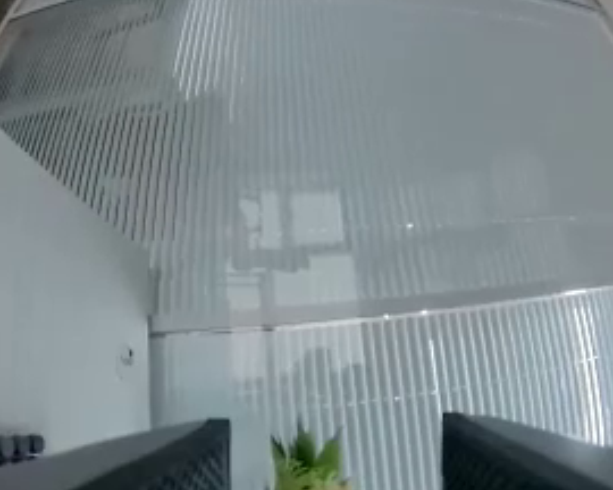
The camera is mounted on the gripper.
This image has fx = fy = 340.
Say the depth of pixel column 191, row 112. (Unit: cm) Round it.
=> about 72 centimetres
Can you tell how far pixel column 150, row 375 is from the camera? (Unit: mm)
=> about 571 millimetres
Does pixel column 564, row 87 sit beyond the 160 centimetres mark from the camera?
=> nope
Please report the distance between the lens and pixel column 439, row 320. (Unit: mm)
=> about 583 millimetres
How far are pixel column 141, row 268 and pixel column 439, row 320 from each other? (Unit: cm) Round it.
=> about 55 centimetres
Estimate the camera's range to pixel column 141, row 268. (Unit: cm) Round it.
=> about 60 centimetres
